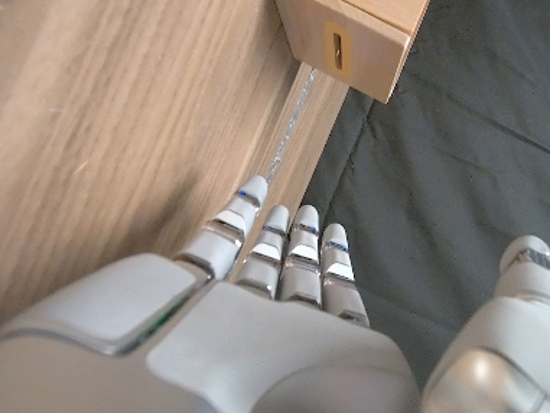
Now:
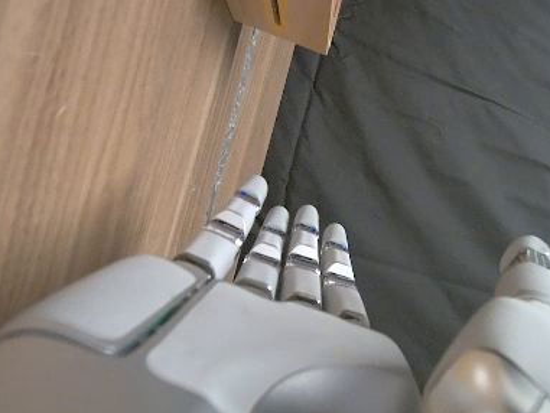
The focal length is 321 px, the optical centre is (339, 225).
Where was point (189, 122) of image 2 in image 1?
[232, 160]
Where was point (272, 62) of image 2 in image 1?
[327, 94]
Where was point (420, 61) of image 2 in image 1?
[483, 105]
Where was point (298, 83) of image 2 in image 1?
[351, 113]
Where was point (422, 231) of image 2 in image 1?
[462, 286]
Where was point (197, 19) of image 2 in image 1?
[253, 59]
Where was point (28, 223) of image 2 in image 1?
[26, 287]
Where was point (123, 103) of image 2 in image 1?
[158, 150]
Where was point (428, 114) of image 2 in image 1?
[484, 162]
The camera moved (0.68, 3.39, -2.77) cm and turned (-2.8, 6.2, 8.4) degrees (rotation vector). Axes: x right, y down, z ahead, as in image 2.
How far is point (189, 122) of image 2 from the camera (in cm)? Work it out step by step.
Match in image 1: (232, 160)
Lens distortion: small, but non-square pixels can throw off triangulation
Estimated depth: about 25.5 cm
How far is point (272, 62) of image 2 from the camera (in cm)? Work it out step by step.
Match in image 1: (327, 94)
Lens distortion: small, but non-square pixels can throw off triangulation
Estimated depth: about 47.1 cm
